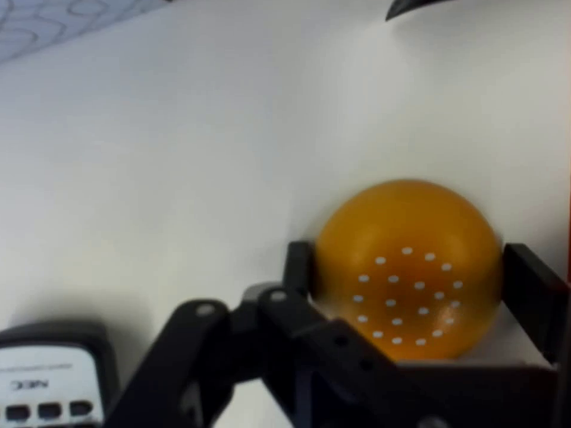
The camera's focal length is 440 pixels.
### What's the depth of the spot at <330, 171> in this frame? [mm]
161 mm

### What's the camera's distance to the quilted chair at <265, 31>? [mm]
I can't tell, because I don't see any quilted chair.

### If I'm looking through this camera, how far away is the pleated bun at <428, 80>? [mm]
I can't spot any pleated bun.

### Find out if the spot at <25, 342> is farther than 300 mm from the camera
no

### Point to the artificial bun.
<409, 267>

